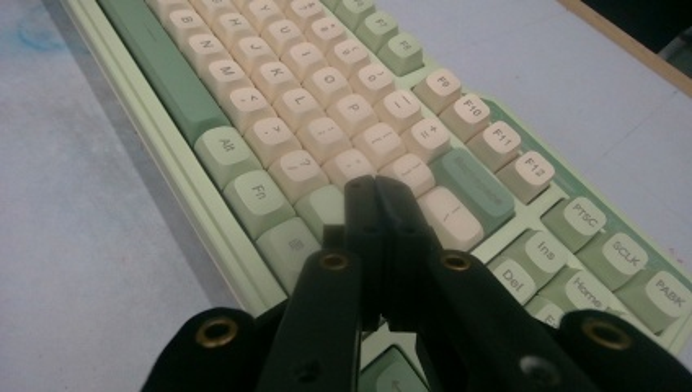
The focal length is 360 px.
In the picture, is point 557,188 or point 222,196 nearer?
point 222,196

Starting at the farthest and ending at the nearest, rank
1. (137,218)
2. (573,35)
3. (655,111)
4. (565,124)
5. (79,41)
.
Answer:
(573,35) > (655,111) > (565,124) > (79,41) > (137,218)

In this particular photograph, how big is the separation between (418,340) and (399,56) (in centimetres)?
13.8

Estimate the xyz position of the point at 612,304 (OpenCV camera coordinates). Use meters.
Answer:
(0.099, 0.040, 0.131)

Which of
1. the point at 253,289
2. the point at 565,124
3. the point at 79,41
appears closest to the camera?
the point at 253,289

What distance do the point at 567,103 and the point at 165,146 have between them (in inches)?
10.26

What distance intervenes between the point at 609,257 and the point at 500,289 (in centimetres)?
10.0

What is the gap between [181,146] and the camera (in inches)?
5.35

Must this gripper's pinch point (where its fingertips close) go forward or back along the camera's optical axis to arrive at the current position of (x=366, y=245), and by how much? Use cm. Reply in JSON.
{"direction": "back", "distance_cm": 3.3}

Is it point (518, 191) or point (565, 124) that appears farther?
point (565, 124)

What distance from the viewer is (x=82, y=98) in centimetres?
16.2

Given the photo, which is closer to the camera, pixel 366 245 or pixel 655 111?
pixel 366 245

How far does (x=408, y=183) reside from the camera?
0.456 ft

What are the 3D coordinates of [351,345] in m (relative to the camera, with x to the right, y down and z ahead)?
(0.001, 0.022, 0.053)

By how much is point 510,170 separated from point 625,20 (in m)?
1.652

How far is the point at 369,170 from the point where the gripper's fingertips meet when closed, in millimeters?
32

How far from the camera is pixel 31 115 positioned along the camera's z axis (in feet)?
0.499

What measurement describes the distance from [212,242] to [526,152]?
0.131m

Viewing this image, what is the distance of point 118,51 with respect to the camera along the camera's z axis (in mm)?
154

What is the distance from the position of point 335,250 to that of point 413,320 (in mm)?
25

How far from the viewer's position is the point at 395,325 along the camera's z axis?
0.266 feet

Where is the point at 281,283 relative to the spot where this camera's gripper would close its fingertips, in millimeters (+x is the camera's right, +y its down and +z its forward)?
(-30, 22, 4)

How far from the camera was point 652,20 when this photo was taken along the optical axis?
1247 millimetres

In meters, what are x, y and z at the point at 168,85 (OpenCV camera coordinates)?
(-0.071, -0.044, 0.142)

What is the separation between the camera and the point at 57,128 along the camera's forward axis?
0.497 ft

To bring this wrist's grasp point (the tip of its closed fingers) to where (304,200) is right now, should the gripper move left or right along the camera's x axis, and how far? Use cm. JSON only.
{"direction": "left", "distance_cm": 2.3}

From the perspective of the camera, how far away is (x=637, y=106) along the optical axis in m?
0.273
